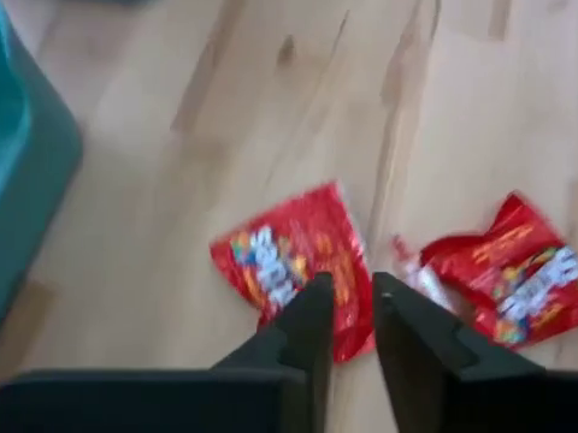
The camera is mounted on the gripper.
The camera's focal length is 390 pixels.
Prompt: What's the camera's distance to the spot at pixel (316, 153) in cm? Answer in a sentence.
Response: The z-distance from the camera to the spot at pixel (316, 153) is 21.2 cm.

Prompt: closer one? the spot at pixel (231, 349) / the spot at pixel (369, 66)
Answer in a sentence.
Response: In the comparison between the spot at pixel (231, 349) and the spot at pixel (369, 66), the closer to the camera is the spot at pixel (231, 349).

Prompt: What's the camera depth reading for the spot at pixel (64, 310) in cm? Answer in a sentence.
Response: The estimated depth of the spot at pixel (64, 310) from the camera is 19.4 cm.

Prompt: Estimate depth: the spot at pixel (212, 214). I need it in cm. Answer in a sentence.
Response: The camera is separated from the spot at pixel (212, 214) by 20.5 cm.

